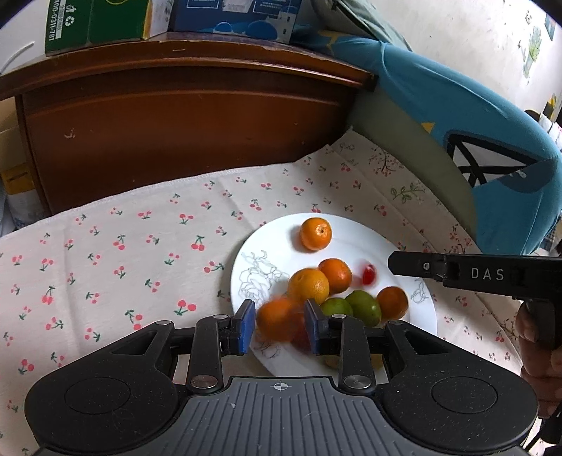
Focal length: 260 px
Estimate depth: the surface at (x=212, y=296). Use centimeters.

Approximately 20.9 centimeters

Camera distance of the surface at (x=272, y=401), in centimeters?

Approximately 5.4 centimeters

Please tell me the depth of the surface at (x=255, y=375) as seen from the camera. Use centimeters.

Approximately 17.3 centimeters

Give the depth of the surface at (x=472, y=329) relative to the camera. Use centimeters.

Approximately 24.4 centimeters

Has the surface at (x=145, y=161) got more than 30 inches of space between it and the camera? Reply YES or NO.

NO

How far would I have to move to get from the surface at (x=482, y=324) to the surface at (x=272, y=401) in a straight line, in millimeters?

Approximately 318 millimeters

